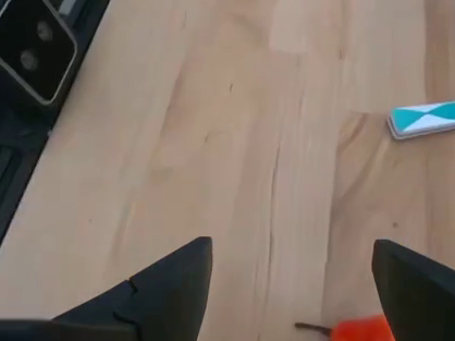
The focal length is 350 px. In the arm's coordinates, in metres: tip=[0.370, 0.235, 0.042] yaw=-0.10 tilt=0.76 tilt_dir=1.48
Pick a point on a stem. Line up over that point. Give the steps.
Stem: at (316, 328)
Going straight down, the gripper lands at: (291, 278)
Gap right in the picture ≈ 0.010 m
Gap up in the picture ≈ -0.021 m
Picture right, in the arm's axes = (cos(yaw), sin(yaw)) = (cos(-0.10), sin(-0.10)) = (0.995, -0.100)
Picture up, in the arm's axes = (-sin(yaw), cos(yaw)) = (0.100, 0.995)
Move = gap right × picture right + gap up × picture up = 0.010 × (0.995, -0.100) + (-0.021) × (0.100, 0.995) = (0.008, -0.022) m
Goal = tip + move = (0.370, 0.235) + (0.008, -0.022) = (0.378, 0.213) m
Length of the move = √(0.008² + (-0.022)²) = 0.023 m
Already lined up (within 0.02 m)? 0.023 ≥ 0.02, so no
